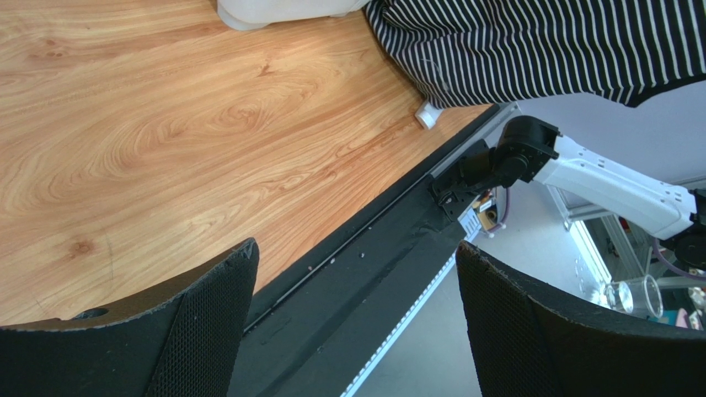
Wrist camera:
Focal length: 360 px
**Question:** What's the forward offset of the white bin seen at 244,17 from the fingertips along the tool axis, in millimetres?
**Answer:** 322 millimetres.

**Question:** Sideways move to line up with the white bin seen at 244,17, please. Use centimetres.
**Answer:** Left by 12.7 centimetres.

